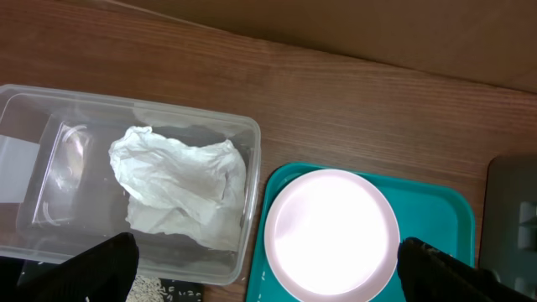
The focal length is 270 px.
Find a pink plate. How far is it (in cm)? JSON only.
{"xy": [332, 227], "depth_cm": 39.5}
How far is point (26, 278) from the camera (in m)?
0.372
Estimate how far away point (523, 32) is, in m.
0.323
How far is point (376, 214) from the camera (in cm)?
39.3
